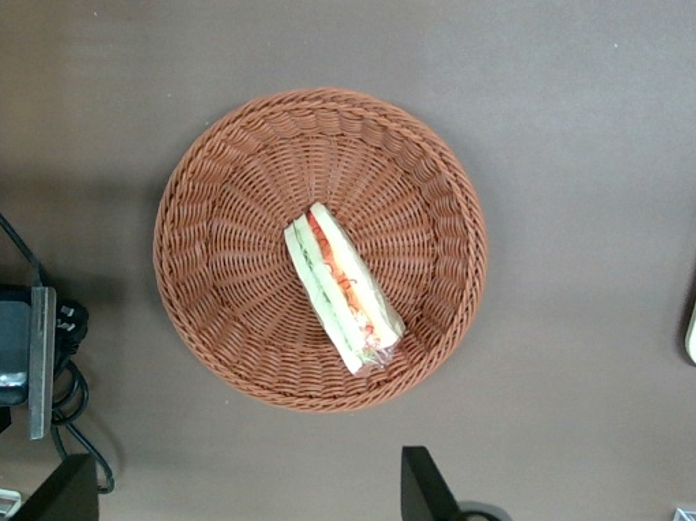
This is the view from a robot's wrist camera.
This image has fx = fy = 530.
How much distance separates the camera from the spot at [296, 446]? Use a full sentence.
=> The camera is separated from the spot at [296, 446] by 0.577 metres.
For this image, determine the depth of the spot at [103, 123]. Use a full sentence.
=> Relative to the camera, the spot at [103, 123] sits at a depth of 0.489 metres.
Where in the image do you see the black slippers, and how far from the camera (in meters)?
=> I don't see any black slippers in this image.
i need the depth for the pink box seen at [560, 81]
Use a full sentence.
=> I don't see the pink box anywhere in the frame.
